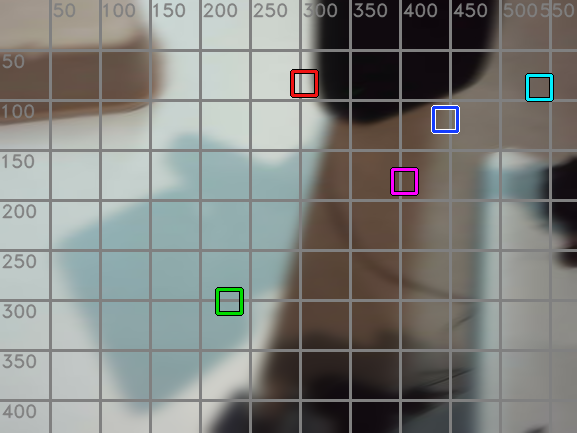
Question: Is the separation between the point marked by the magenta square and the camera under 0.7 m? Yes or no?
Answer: no

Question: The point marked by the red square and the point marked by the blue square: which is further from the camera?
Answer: point marked by the blue square

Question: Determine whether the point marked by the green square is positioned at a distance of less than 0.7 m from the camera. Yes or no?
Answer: yes

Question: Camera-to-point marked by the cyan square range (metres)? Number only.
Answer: 1.85

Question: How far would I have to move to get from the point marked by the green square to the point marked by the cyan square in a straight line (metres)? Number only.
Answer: 1.86

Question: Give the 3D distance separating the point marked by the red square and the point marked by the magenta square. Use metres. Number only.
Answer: 1.03

